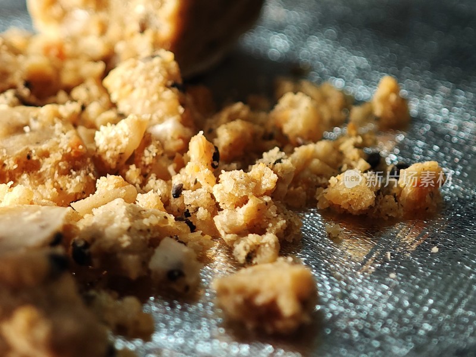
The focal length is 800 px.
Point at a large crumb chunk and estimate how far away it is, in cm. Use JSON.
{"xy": [269, 297], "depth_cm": 10.3}
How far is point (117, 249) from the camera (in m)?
0.110
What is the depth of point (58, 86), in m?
0.145
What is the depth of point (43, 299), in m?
0.096
